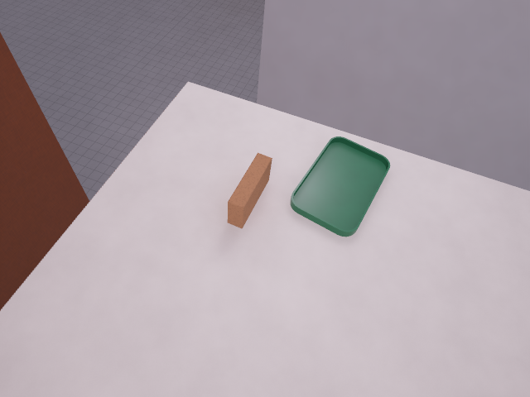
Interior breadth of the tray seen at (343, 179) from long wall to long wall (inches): 3
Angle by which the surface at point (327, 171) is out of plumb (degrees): 90
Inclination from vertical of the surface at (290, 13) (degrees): 0
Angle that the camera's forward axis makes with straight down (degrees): 35
